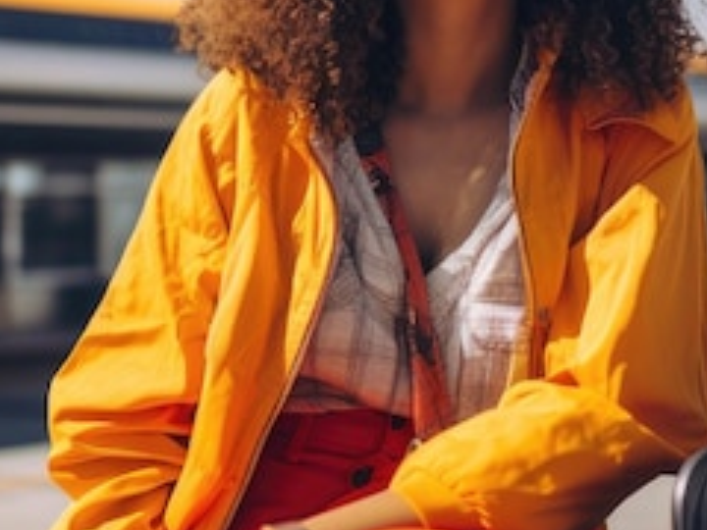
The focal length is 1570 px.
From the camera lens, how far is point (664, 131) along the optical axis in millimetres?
1668

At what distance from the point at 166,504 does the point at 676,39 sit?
29.8 inches

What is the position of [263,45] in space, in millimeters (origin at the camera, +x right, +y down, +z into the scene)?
(-100, -244, 1727)

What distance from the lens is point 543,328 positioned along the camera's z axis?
64.7 inches

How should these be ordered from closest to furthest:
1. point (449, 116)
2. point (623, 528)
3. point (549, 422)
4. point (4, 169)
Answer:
point (549, 422) → point (449, 116) → point (623, 528) → point (4, 169)

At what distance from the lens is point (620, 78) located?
169 centimetres

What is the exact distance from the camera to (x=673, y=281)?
1.57 meters

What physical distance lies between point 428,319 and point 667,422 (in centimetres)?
27

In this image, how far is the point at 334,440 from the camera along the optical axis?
1.70 m

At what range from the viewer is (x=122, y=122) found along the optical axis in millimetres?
12335

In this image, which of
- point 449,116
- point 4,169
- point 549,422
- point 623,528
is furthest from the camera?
point 4,169

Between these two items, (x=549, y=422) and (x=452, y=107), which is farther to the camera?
(x=452, y=107)

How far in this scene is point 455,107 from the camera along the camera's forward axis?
6.01 feet

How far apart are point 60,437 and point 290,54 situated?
476mm

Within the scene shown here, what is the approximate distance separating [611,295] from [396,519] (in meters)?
0.31

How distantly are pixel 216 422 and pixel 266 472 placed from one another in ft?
0.44

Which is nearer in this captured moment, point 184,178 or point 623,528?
point 184,178

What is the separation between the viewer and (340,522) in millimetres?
1417

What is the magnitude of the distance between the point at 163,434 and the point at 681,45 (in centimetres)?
72

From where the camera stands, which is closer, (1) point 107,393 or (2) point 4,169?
(1) point 107,393

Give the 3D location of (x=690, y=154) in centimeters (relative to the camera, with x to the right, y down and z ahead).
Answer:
(36, -12, 168)

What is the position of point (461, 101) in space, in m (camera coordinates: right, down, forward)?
(0.13, -0.19, 1.83)

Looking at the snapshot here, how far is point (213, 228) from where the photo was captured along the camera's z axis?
65.2 inches
